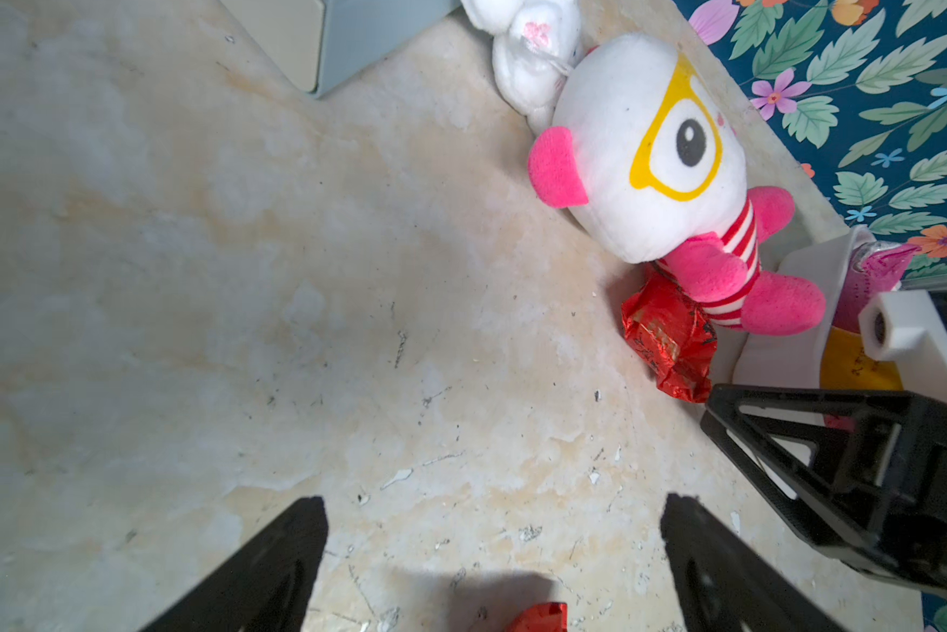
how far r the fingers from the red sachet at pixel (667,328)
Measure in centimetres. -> 17
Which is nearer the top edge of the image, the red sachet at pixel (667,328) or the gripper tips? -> the red sachet at pixel (667,328)
